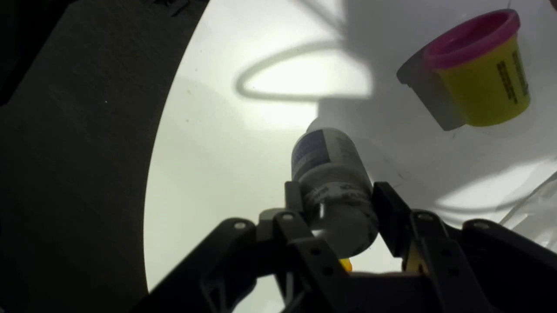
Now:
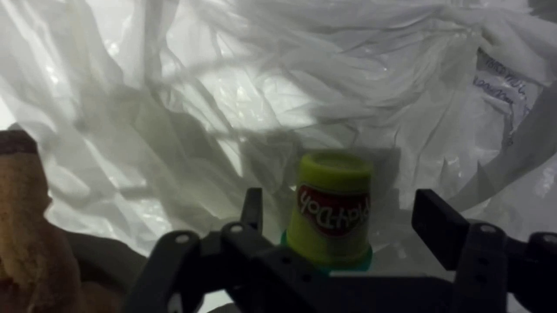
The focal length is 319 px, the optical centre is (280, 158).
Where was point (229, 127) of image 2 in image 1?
out of view
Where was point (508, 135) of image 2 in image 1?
out of view
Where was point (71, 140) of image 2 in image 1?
out of view
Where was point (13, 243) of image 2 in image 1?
out of view
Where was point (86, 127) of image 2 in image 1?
out of view
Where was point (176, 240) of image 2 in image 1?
on the gripper
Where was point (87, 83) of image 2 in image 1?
out of view
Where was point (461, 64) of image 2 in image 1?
out of view
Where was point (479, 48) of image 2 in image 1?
out of view
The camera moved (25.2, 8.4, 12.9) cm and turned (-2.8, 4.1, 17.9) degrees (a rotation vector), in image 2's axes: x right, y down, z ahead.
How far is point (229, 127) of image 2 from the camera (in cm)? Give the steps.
In image 1: out of view, so can't triangulate
Depth by eye ≈ 17.3 cm
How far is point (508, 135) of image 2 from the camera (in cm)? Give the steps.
In image 1: out of view, so can't triangulate
Depth by eye ≈ 17.3 cm
